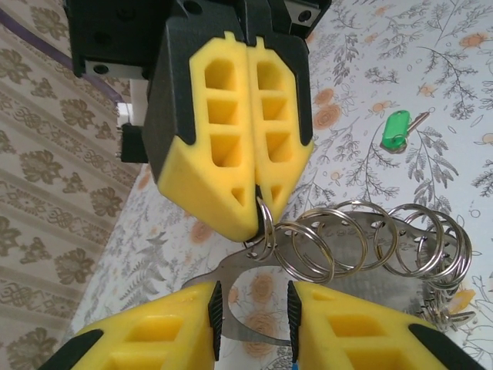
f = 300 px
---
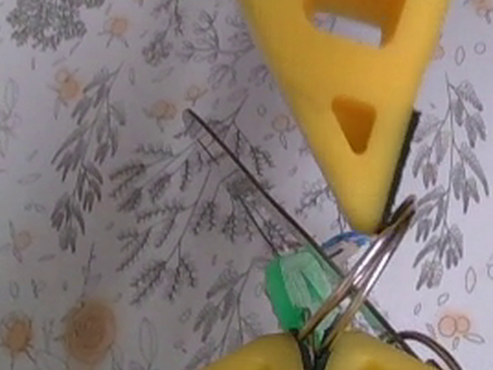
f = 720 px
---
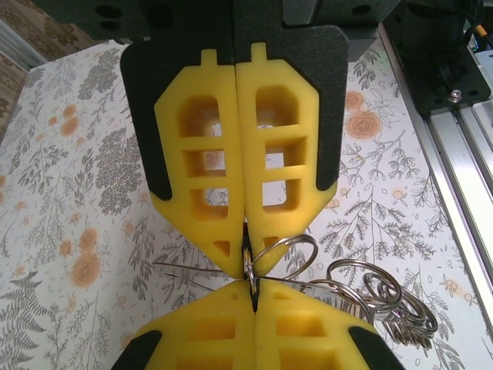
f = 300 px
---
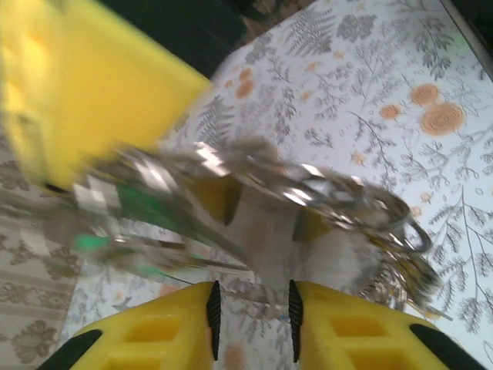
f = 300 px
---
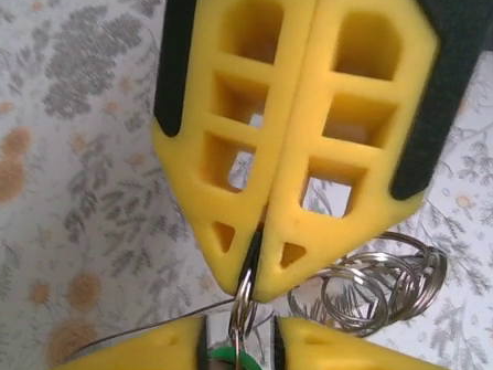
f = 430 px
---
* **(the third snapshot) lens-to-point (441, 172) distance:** 309 mm
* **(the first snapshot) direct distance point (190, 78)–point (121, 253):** 501 mm
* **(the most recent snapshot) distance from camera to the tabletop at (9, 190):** 384 mm
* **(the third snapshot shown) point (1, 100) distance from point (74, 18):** 765 mm
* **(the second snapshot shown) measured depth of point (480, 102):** 350 mm
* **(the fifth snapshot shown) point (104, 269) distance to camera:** 340 mm
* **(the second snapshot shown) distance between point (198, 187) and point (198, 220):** 18 mm
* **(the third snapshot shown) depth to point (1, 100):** 646 mm
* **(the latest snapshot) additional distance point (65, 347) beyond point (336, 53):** 244 mm
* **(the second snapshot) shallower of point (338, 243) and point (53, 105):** point (338, 243)
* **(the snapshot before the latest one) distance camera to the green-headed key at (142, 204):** 70 mm
